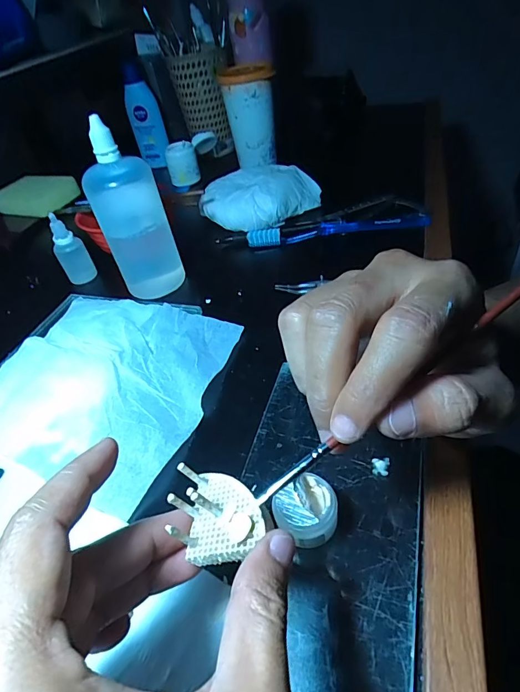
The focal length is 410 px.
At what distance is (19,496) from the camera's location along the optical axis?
252 mm

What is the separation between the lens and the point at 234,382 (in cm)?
31.4

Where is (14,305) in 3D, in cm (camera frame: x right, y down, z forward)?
(-32.1, -5.2, 53.9)

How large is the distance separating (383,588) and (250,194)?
0.391m

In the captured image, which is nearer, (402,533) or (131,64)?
(402,533)

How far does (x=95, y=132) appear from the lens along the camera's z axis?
32.7 cm

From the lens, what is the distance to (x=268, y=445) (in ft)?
0.871

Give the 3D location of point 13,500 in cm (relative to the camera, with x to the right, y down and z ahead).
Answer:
(-15.0, 9.4, 25.1)

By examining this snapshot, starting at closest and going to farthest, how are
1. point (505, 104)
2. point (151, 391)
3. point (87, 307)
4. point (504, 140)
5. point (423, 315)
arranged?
point (423, 315) < point (151, 391) < point (87, 307) < point (505, 104) < point (504, 140)

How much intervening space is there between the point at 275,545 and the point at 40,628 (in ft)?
0.254

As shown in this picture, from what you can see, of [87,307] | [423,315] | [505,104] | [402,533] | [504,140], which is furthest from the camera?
[504,140]

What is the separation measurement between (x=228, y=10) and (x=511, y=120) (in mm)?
625

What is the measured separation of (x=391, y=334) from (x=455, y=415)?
38mm

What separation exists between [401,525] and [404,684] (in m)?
0.067

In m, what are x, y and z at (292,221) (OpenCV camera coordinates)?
(0.038, -0.144, 0.475)

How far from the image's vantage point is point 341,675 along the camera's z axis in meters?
0.177

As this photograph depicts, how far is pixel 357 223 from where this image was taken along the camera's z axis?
429mm

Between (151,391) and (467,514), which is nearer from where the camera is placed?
(467,514)

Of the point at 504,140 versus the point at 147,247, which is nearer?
the point at 147,247

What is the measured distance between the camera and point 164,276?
1.375ft

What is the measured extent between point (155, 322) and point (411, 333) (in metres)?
0.260

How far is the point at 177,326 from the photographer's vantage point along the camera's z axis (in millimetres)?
351

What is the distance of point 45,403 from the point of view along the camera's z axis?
0.980ft
